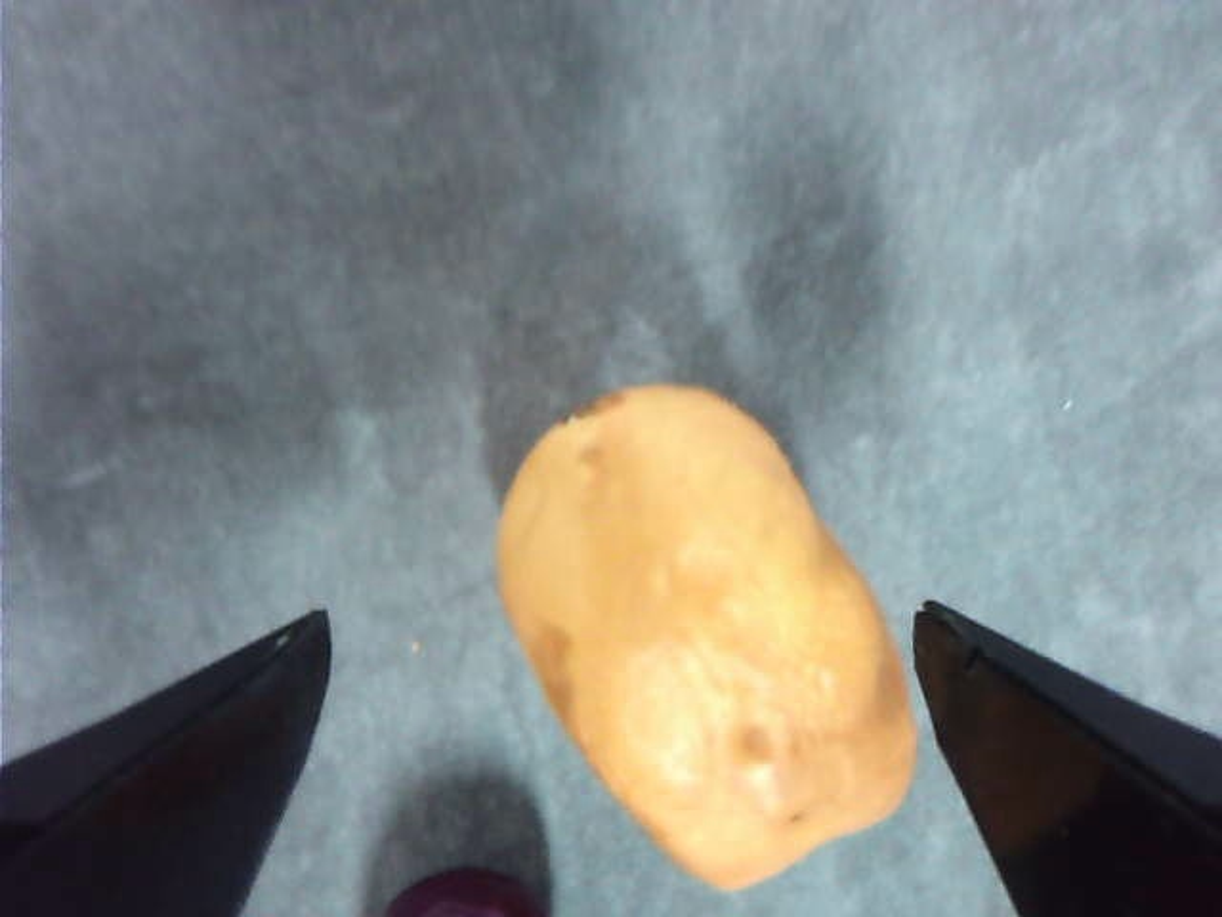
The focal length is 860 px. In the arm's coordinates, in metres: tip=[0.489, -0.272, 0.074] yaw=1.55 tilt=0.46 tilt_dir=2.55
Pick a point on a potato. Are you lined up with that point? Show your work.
Potato: at (701, 631)
Where the gripper would land: (624, 634)
Error right in the image ~ 0.011 m
Error up in the image ~ 0.001 m
Image right, in the arm's axes = (cos(yaw), sin(yaw)) = (cos(1.55), sin(1.55)) = (0.021, 1.000)
Image up, in the arm's axes = (-sin(yaw), cos(yaw)) = (-1.000, 0.021)
Move = error right * image right + error up * image up = 0.011 * (0.021, 1.000) + 0.001 * (-1.000, 0.021) = (-0.001, 0.011) m
Goal = tip + move = (0.489, -0.272) + (-0.001, 0.011) = (0.488, -0.261) m
Length of the move = sqrt((-0.001)**2 + 0.011**2) = 0.011 m
Lined up (within 0.02 m)? 0.011 < 0.02, so yes
